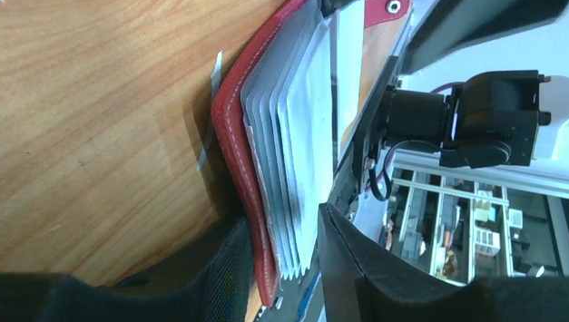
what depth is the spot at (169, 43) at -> 9 cm
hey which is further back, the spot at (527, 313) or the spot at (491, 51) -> The spot at (491, 51)
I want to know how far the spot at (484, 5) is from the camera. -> 14 cm
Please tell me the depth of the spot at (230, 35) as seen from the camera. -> 11 cm
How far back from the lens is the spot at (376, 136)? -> 38 cm
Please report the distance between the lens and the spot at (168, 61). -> 9 cm
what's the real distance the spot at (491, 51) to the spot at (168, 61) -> 68 cm
